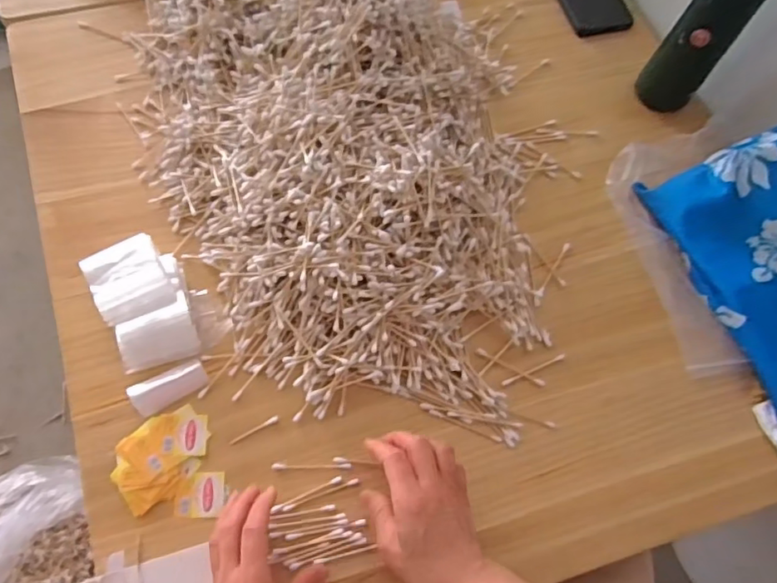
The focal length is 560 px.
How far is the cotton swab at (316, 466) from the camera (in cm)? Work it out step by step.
Endpoints: (270, 467), (352, 465)
True span ≈ 7.0 cm
Apparent span = √((352 - 270)² + (467 - 465)²) = 82 px
Depth = focal length · true span / apparent span = 560 · 7.0 / 82 = 47.8 cm
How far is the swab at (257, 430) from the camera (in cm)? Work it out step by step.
Endpoints: (230, 442), (279, 417)
True span ≈ 4.9 cm
Apparent span = √((279 - 230)² + (442 - 417)²) = 55 px
Depth = focal length · true span / apparent span = 560 · 4.9 / 55 = 49.9 cm
